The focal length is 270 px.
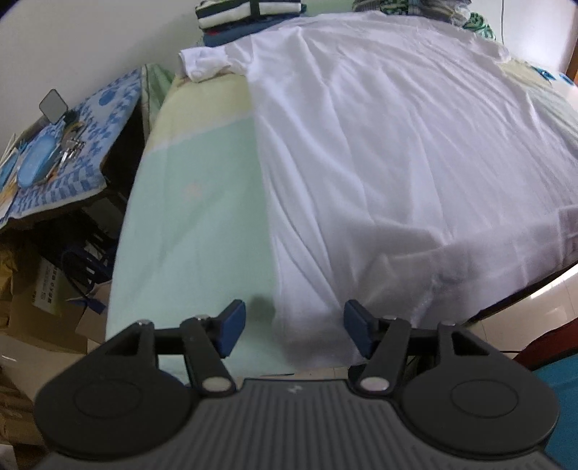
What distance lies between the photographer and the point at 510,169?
0.205m

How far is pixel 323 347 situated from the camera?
16.2cm

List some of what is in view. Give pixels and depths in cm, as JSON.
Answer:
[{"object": "blue patterned cloth", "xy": [103, 133], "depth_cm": 38.8}, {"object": "white T-shirt", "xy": [390, 137], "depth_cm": 23.5}]

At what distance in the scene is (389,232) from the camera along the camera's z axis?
0.186 metres

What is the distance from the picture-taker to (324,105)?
270mm

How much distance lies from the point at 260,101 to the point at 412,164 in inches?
7.47

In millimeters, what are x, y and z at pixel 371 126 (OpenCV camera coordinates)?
(75, -115, 246)

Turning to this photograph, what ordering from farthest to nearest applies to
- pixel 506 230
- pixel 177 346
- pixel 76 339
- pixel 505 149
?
pixel 76 339
pixel 505 149
pixel 506 230
pixel 177 346

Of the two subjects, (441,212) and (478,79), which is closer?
(441,212)

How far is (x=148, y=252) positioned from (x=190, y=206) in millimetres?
58

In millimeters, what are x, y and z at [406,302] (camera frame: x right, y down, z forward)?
(69, 38, 156)

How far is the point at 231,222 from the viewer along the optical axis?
0.217 metres

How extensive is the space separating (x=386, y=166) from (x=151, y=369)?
0.721 ft

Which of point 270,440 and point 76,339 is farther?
point 76,339

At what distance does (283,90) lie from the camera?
297mm

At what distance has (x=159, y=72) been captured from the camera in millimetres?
555

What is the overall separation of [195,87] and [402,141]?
1.091 feet

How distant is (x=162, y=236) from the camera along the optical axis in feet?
0.731
